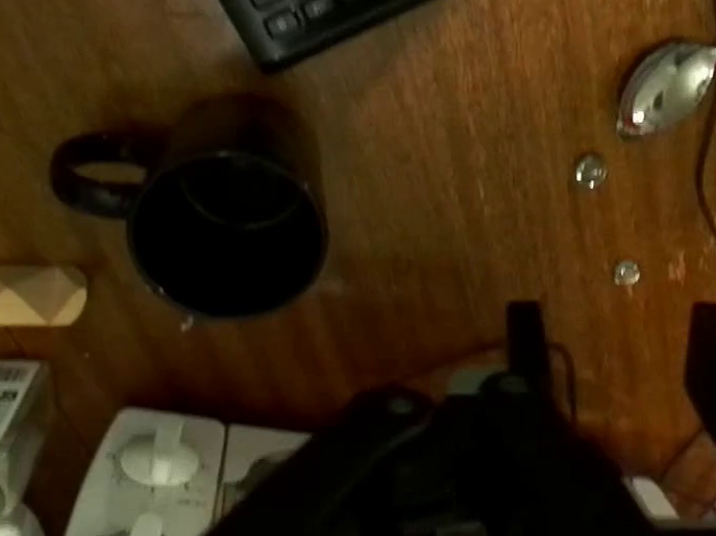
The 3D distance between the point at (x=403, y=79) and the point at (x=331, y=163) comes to 0.06m.
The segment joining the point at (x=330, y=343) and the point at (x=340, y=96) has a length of 0.16m.
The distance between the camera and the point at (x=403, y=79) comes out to 0.41m.
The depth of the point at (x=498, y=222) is 0.45m.
